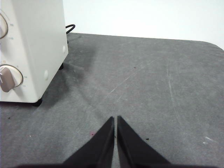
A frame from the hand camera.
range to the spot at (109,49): 54.1 centimeters.
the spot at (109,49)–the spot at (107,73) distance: 15.9 centimeters.
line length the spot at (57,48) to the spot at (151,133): 24.8 centimeters.
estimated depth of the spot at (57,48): 33.2 centimeters.
